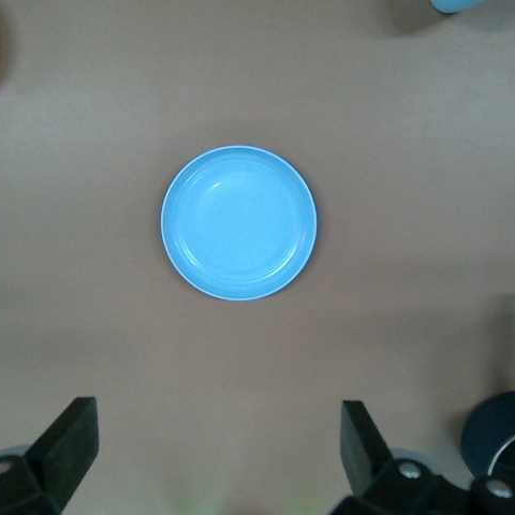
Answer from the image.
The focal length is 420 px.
Input: What's the left-right and up-down distance between where the gripper is pointing and the light blue plate at <239, 215>?
Output: Right 0.0 cm, then up 7.3 cm
Input: How much farther forward along the gripper's pointing direction is the light blue plate at <239, 215> than the fingertips?
Output: 39.3 cm
